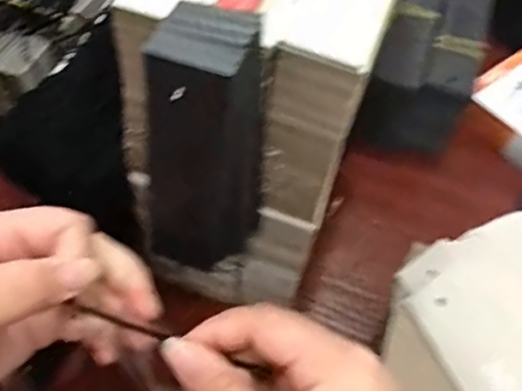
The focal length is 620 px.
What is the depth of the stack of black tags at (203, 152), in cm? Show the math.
Edges: (202, 3), (208, 270)
True span ≈ 10.7 cm
Span in pixels = sqrt((208 - 202)^2 + (270 - 3)^2) = 267 px
Depth = focal length * true span / span in pixels = 620 * 10.7 / 267 = 24.8 cm
